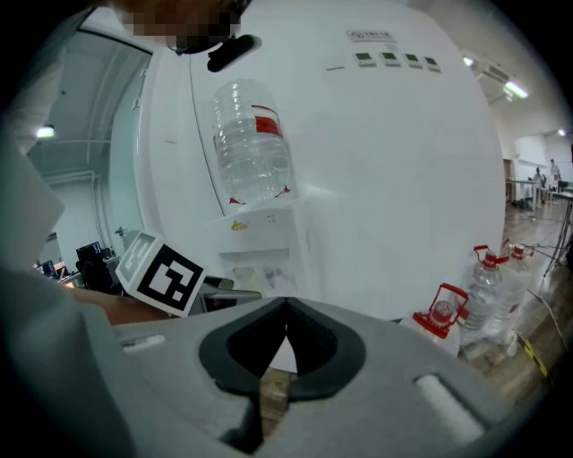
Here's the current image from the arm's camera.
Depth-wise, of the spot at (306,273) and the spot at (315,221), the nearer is the spot at (306,273).
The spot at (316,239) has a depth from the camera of 61.0 cm.
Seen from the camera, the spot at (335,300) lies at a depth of 66.0 cm.
